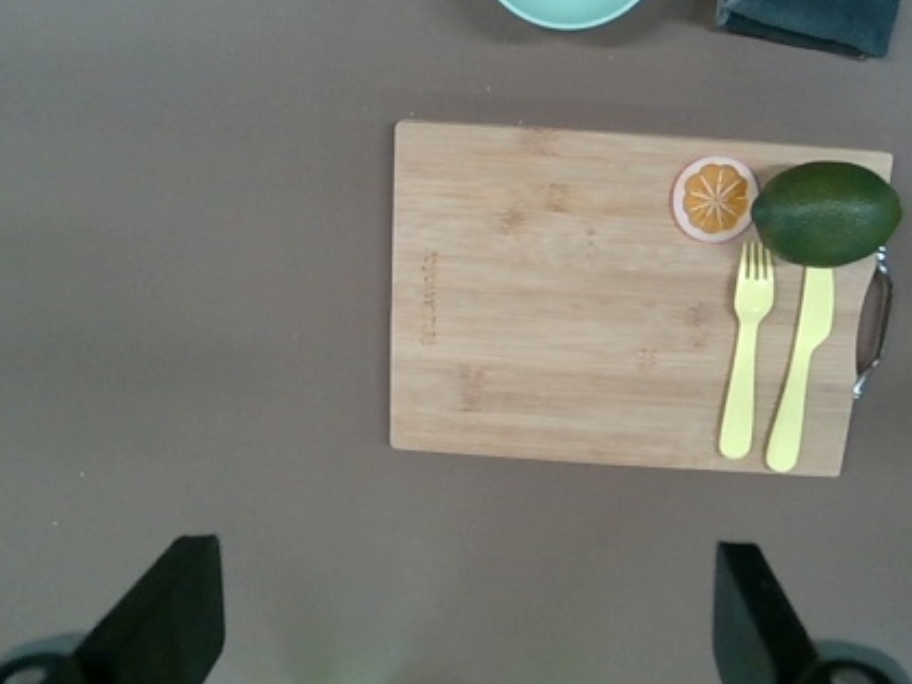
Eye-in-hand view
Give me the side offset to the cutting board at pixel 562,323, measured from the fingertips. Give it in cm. right: 3.6
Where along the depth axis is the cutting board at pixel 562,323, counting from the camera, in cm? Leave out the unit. 58.3
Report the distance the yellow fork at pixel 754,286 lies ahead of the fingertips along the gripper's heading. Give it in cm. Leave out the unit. 39.8
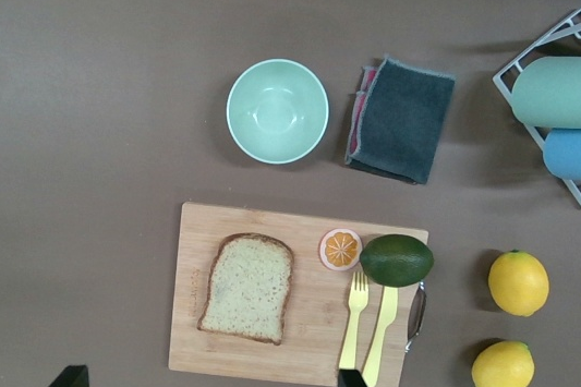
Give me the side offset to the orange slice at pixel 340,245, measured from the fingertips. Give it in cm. right: 14.1
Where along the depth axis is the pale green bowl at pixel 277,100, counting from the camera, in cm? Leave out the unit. 52.6
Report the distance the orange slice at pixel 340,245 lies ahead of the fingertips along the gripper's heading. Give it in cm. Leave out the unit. 39.2
